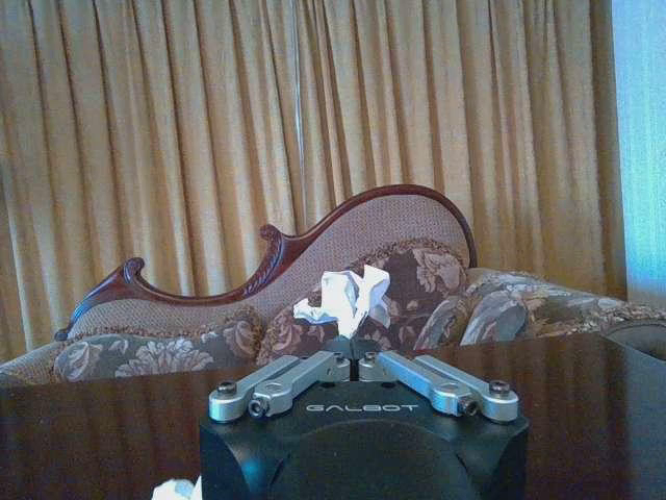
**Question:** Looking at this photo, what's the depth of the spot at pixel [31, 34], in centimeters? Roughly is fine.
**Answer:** 206

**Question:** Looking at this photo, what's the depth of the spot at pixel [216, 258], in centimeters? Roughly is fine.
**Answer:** 214

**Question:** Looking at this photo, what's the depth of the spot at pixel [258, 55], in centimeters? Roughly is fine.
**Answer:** 208

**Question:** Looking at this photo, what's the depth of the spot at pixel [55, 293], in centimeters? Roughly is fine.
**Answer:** 216

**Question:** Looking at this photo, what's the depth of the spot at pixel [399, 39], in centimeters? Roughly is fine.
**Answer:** 212

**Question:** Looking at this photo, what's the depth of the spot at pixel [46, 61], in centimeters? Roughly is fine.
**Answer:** 207

